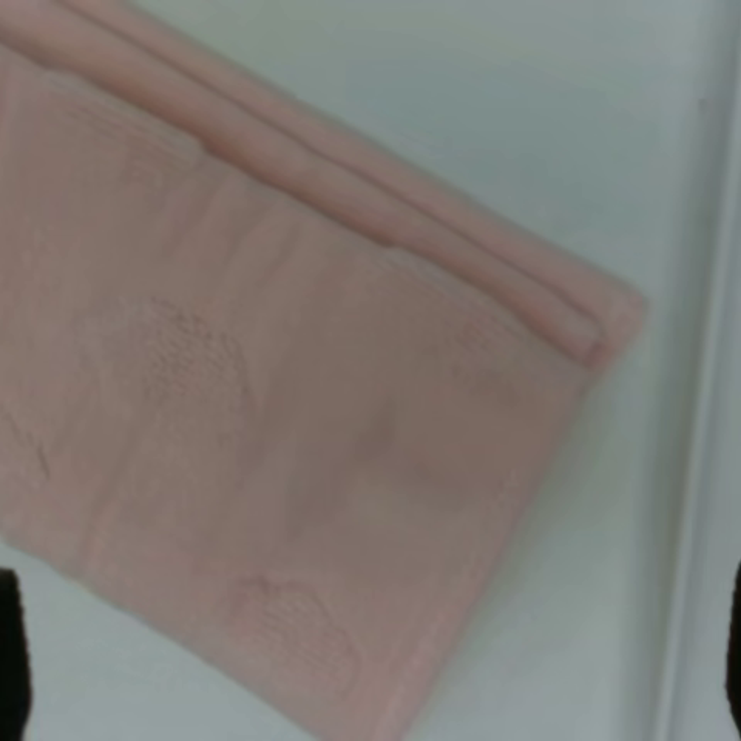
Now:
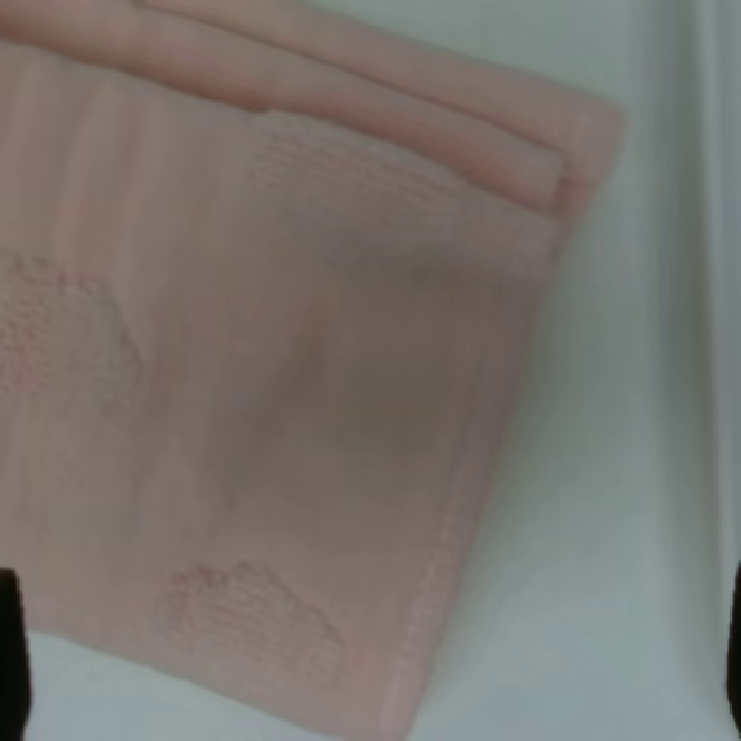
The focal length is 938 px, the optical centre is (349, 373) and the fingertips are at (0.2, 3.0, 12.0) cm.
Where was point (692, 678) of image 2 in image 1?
out of view
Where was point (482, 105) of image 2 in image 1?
[543, 274]
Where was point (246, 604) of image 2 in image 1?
[289, 614]
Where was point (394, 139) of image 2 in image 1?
[479, 287]
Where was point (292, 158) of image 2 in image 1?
[404, 284]
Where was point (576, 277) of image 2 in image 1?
[591, 417]
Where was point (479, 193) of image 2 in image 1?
[534, 338]
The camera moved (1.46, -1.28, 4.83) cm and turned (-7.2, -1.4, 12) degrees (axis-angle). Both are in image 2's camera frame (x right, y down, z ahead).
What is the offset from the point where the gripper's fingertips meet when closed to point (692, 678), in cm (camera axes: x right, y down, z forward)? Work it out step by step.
In image 1: out of view, so can't triangulate
Depth ≈ 20.0 cm
Right of the camera ≈ 7.2 cm
Down from the camera ≈ 6.4 cm
Offset = (right, down, depth) - fingertips = (7.2, 6.4, 20.0) - (0.2, 3.0, 12.0) = (7.0, 3.4, 8.0) cm
Is that point where the fingertips would close? no
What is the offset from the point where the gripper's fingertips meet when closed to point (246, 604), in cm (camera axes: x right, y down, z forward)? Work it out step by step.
In image 1: (289, 614)
Lens distortion: small
With the camera's turn undone = (289, 614) rotated by (7.2, 1.4, -12) degrees = (351, 497)
Shift in y = 497 - 604 = -107 px
Pixels from centre = 497 - 373 = 124 px
Depth = (focal length * move down - pixels from centre * move ahead) / shift = (938 * (-1.28) - 124 * 4.83) / (-107) = (-1200.64 - 598.92) / (-107) = -1799.56 / (-107) = 16.8 cm
Right of the camera = (x - centre x) * depth / focal length = (246 - 349) * 16.8 / 938 = -1.8 cm
Down from the camera = (y - centre y) * depth / focal length = (604 - 373) * 16.8 / 938 = 4.1 cm
Offset = (right, down, depth) - fingertips = (-1.8, 4.1, 16.8) - (0.2, 3.0, 12.0) = (-2.0, 1.1, 4.8) cm
Is that point where the fingertips would close? no
